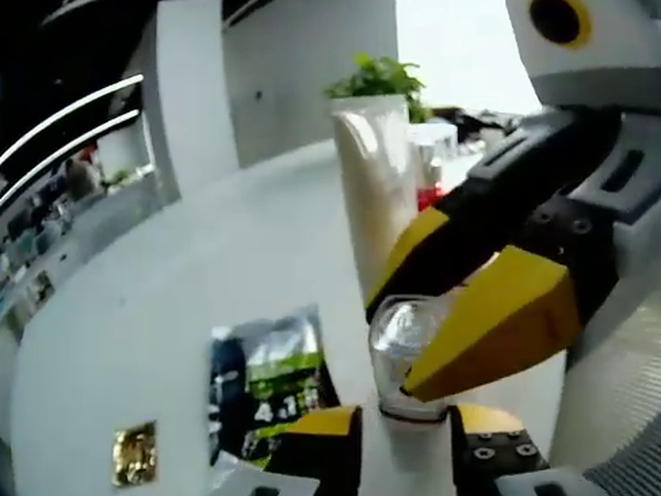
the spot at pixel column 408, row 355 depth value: 8 cm
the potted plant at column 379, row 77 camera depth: 81 cm
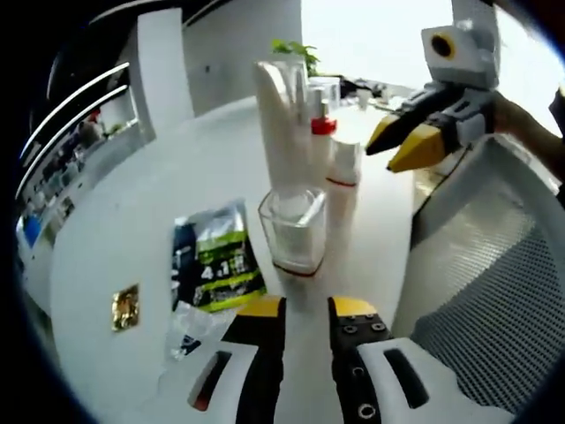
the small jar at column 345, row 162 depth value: 15 cm
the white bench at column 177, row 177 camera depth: 36 cm
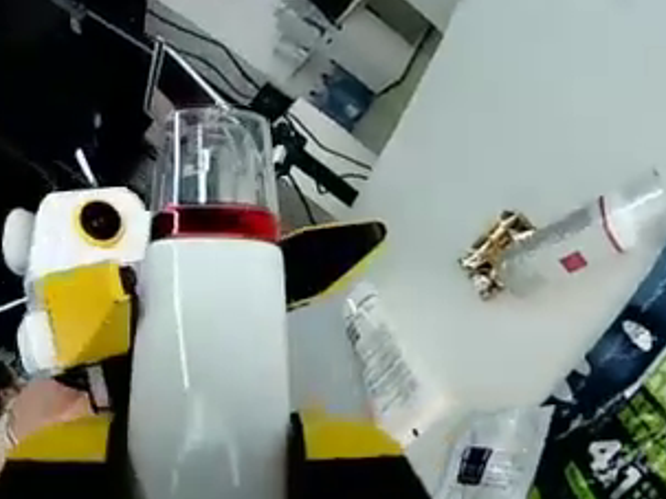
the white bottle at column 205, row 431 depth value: 9 cm
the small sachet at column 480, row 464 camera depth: 23 cm
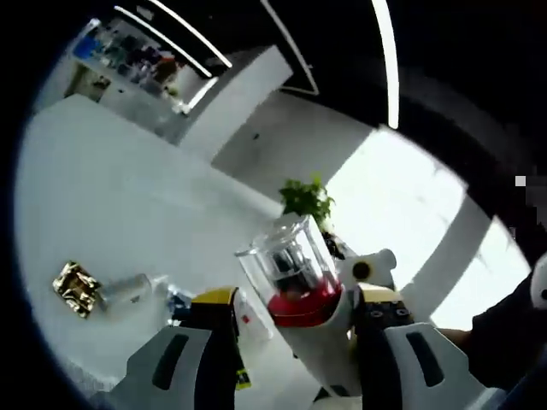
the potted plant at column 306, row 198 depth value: 98 cm
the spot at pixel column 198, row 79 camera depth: 331 cm
